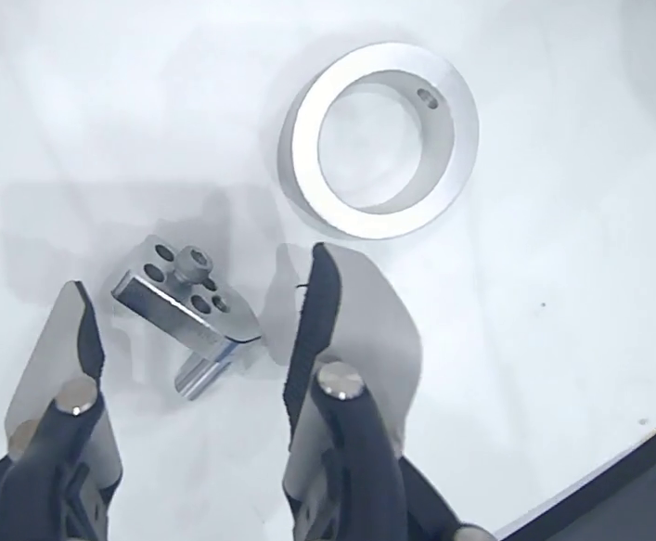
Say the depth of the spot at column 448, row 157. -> 126 millimetres
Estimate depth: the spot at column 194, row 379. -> 127 millimetres
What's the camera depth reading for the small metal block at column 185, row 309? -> 107 millimetres
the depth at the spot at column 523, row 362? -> 166 millimetres
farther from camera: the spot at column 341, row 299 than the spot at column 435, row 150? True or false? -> False
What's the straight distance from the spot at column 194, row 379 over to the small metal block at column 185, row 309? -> 30 millimetres
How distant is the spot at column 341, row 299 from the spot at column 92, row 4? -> 100 millimetres
